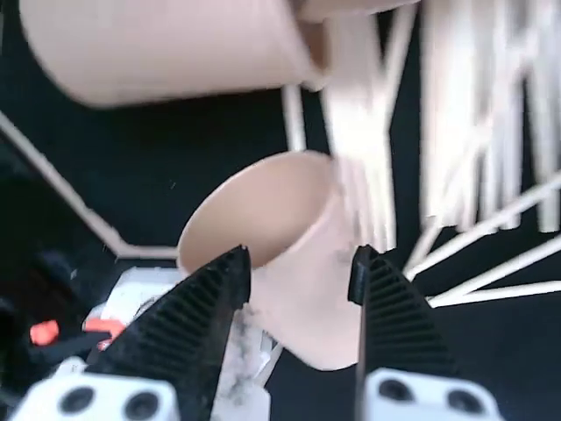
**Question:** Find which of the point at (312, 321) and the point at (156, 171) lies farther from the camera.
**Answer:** The point at (156, 171).

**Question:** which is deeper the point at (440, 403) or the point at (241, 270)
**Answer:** The point at (241, 270).

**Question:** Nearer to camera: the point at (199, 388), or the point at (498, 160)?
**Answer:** The point at (199, 388) is closer.

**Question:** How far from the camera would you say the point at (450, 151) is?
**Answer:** I'd say 18.8 cm.

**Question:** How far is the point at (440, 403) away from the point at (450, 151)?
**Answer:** 14.0 cm

